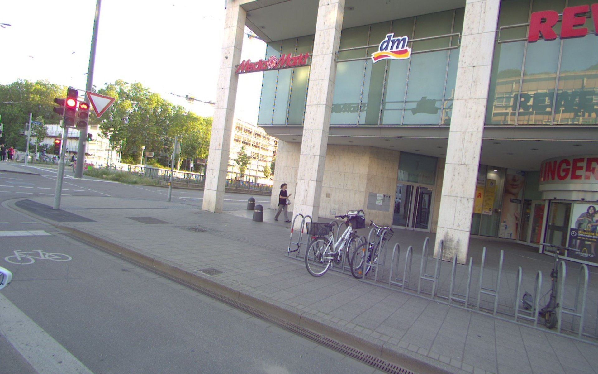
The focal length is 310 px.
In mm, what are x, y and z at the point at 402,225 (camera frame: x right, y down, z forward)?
(6710, 1923, 20115)

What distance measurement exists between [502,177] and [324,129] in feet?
49.3

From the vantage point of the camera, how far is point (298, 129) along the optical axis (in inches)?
635

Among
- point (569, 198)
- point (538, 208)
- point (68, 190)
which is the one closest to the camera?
point (569, 198)

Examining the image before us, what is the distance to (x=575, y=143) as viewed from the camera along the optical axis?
35.0 feet

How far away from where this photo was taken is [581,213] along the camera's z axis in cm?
1234

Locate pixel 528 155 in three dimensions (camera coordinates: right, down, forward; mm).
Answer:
(10073, -1695, 13584)

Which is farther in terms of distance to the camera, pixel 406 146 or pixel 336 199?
pixel 336 199

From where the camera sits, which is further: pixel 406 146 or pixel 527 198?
pixel 527 198

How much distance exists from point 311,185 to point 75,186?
47.3ft

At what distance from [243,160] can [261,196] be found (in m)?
10.6

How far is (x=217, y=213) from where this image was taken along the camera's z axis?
14.1 m

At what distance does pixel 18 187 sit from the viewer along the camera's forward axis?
13791 millimetres

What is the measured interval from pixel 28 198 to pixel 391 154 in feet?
53.4

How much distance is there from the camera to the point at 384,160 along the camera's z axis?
16863 mm

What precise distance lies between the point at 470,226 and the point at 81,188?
1901 centimetres

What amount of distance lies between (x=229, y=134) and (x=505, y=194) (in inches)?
633

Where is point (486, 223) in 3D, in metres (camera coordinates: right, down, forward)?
(12.49, 1.83, 20.67)

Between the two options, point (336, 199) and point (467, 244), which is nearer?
point (467, 244)

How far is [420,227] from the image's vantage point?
814 inches

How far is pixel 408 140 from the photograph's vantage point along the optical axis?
1383 centimetres

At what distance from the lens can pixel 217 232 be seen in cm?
950

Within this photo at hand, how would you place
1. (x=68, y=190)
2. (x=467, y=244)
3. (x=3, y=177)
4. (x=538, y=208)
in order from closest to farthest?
(x=467, y=244), (x=68, y=190), (x=3, y=177), (x=538, y=208)
